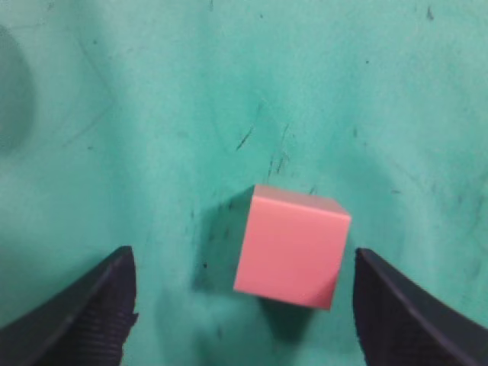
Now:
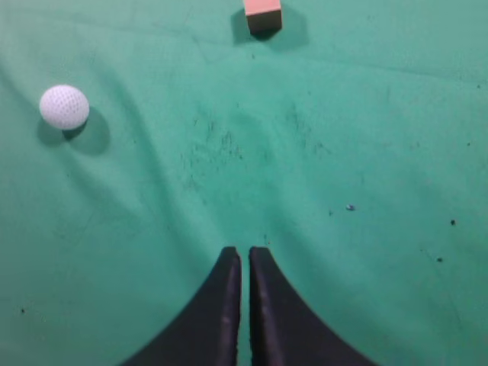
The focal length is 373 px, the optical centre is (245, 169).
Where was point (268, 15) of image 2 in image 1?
out of view
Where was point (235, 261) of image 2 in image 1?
on the gripper
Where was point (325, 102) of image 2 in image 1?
out of view
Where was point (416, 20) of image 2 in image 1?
out of view
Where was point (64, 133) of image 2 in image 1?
out of view
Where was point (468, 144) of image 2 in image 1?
out of view
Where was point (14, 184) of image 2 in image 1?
out of view
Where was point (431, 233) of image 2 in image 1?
out of view
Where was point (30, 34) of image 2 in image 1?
out of view
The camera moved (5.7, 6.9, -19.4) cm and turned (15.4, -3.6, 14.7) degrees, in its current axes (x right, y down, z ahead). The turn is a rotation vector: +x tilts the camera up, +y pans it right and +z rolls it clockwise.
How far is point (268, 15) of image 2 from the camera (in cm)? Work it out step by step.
Match in image 1: out of view, so can't triangulate
Depth by eye ≈ 32.7 cm
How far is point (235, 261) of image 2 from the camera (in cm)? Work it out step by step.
Match in image 1: it moves with the camera, so can't triangulate
Depth by eye ≈ 10.6 cm
